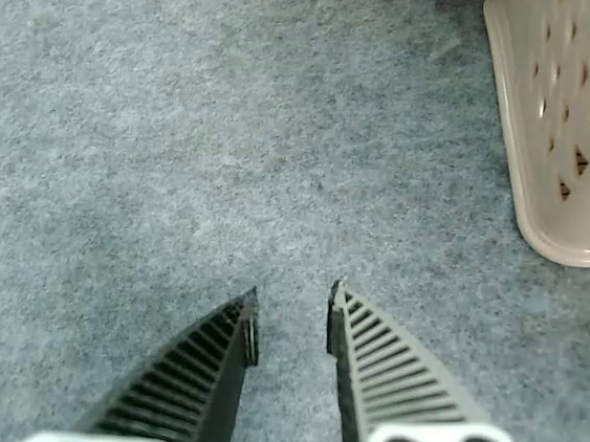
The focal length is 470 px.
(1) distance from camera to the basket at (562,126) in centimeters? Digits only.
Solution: 13.8
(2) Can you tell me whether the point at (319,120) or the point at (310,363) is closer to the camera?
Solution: point at (310,363)
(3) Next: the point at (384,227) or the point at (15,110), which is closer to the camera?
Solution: point at (384,227)
